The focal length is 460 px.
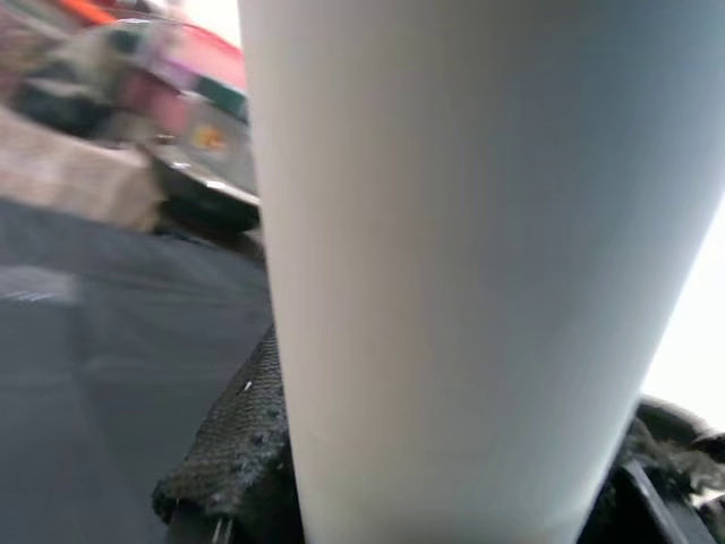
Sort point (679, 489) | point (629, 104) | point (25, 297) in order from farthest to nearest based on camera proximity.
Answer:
point (25, 297), point (679, 489), point (629, 104)

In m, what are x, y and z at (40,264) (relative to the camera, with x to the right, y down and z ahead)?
(-0.367, -0.007, 0.517)

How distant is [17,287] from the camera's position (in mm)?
457

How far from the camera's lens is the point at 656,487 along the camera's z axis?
0.065m

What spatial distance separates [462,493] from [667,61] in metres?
0.055

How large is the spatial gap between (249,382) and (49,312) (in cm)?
48.0

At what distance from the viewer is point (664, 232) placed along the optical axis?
1.87 inches

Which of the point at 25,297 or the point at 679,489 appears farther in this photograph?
the point at 25,297

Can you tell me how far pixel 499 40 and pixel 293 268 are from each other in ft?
0.108

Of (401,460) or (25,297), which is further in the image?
(25,297)

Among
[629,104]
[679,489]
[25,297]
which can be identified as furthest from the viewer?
[25,297]

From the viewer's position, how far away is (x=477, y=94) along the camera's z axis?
0.138ft

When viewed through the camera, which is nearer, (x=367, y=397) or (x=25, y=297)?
(x=367, y=397)

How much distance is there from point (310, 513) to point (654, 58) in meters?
0.068

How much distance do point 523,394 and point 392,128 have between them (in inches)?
1.35

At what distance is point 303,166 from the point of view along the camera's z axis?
0.163ft

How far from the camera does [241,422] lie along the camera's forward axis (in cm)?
6.4

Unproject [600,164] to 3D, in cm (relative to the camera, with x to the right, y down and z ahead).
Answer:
(2.3, -1.0, 4.3)

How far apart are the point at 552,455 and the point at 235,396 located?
45 mm

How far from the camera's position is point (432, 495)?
0.062m

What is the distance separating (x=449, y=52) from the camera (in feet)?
0.135

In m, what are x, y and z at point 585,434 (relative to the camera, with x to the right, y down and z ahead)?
(0.029, 0.021, 0.059)

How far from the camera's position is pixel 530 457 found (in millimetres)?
59
